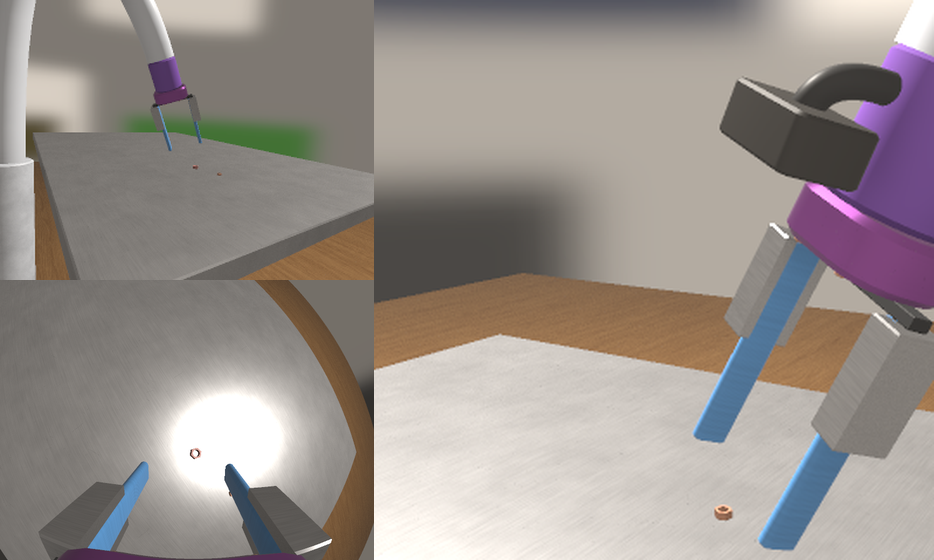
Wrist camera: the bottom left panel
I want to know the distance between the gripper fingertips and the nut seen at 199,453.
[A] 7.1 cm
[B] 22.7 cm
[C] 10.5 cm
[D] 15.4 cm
[A]
